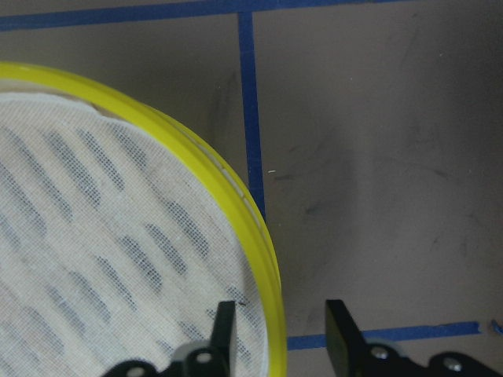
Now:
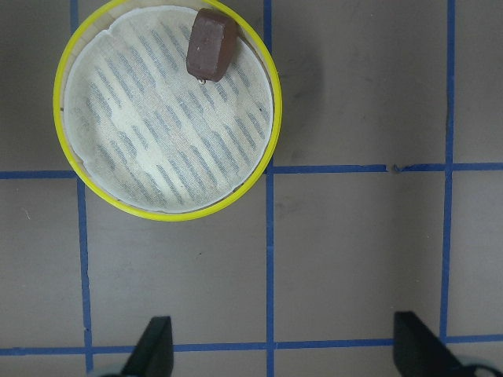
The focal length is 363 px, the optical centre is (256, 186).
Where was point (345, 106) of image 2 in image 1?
[400, 223]
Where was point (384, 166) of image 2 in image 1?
[475, 324]
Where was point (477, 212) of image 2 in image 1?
out of view
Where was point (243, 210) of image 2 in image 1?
out of view
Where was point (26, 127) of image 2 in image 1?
out of view
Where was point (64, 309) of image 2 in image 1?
out of view
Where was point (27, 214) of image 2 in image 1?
out of view
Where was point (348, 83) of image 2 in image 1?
[403, 182]
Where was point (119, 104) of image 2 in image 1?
out of view
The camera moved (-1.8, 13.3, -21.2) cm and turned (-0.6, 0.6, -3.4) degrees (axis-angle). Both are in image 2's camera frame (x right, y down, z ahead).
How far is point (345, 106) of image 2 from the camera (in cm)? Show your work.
Same point in image 1: (400, 223)
Lens distortion: small
With the camera's turn undone = (400, 223) rotated by (0.6, -0.6, 3.4) degrees = (393, 227)
Shift in y = 227 − 106 = 121 px
Pixels from centre = 227 − 186 = 41 px
Depth = (focal length × move down − pixels from centre × move ahead) ÷ shift = (363 × 13.3 − 41 × (-21.2)) ÷ 121 = (4827.9 − (-869.2)) ÷ 121 = 5697.1 ÷ 121 = 47.1 cm
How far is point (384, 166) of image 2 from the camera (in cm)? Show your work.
Same point in image 1: (475, 324)
Lens distortion: small
With the camera's turn undone = (475, 324) rotated by (0.6, -0.6, 3.4) degrees = (461, 331)
Shift in y = 331 − 166 = 165 px
Pixels from centre = 331 − 186 = 145 px
Depth = (focal length × move down − pixels from centre × move ahead) ÷ shift = (363 × 13.3 − 145 × (-21.2)) ÷ 165 = (4827.9 − (-3074)) ÷ 165 = 7901.9 ÷ 165 = 47.9 cm
